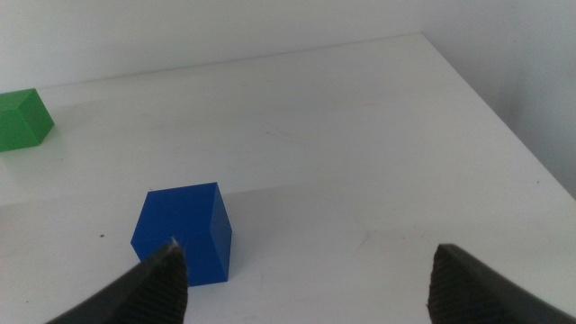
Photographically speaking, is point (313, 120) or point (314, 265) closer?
point (314, 265)

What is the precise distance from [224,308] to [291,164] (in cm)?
15.7

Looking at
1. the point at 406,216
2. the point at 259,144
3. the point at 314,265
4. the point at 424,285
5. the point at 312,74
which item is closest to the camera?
the point at 424,285

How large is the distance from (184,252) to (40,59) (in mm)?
518

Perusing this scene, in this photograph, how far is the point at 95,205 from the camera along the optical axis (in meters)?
0.372

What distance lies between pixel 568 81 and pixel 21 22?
739 millimetres

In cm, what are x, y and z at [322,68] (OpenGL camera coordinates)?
(5.5, 12.9, -55.0)

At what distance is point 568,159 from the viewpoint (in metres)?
0.515

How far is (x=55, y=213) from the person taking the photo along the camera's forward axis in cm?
37.0

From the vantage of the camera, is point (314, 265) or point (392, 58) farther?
point (392, 58)

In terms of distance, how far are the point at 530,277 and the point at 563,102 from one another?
0.366 m

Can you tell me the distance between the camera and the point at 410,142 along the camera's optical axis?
38.1cm

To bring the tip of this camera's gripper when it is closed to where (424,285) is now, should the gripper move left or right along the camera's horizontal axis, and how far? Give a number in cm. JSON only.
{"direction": "right", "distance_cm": 8.1}

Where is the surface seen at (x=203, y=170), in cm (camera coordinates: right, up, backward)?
(-7.5, -0.6, -39.3)

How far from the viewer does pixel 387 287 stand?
0.256m

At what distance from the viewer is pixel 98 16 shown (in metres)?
0.583

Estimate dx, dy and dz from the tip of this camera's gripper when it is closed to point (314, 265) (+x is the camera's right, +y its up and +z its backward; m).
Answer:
(0.015, -0.038, -0.159)

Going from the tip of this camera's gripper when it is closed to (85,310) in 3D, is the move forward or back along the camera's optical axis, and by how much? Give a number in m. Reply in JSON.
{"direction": "back", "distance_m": 0.040}

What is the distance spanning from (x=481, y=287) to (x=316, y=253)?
200mm

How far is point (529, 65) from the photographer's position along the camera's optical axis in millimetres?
578

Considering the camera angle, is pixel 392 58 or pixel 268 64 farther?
pixel 268 64

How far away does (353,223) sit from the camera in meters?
0.306

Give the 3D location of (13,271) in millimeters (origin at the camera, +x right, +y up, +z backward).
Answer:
(-208, -83, -317)

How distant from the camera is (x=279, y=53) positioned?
62.0 centimetres

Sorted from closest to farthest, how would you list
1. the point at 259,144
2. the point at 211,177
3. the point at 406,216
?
the point at 406,216 → the point at 211,177 → the point at 259,144

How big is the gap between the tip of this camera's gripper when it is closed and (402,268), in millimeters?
167

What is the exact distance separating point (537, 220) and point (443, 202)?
0.062 metres
